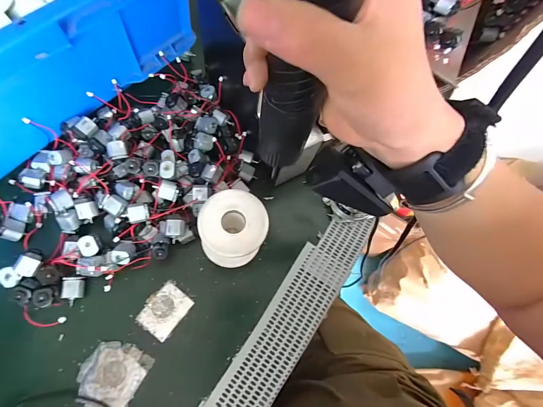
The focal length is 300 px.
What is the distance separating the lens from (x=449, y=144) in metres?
0.16

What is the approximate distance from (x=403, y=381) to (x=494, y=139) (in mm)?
1117

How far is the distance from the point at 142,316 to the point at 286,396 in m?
0.21

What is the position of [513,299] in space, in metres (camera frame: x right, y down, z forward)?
(0.180, 0.071, 0.246)

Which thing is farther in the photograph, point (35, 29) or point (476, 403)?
point (476, 403)

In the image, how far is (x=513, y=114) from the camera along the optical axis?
3.728 feet

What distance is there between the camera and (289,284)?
33.0 centimetres

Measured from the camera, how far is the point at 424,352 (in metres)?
0.99

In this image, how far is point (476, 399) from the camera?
0.90m

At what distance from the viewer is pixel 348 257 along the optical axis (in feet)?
1.14

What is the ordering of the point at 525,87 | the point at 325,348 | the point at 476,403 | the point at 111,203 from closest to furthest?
the point at 111,203 → the point at 325,348 → the point at 476,403 → the point at 525,87

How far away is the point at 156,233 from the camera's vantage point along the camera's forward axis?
30.9cm

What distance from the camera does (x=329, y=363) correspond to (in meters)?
0.42

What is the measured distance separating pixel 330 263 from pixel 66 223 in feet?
0.91

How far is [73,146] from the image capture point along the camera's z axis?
318 millimetres

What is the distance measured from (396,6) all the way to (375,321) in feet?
3.55

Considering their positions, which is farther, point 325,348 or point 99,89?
point 325,348

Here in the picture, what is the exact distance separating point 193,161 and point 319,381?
314 mm

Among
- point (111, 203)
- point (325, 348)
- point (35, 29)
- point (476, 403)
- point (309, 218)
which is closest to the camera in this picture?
point (35, 29)

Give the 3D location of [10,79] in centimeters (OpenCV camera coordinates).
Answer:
(-21.5, -10.2, 22.8)

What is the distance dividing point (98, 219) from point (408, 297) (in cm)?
90.5

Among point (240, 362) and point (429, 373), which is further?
point (429, 373)

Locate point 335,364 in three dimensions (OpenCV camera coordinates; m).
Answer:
(0.082, 0.211, 0.417)
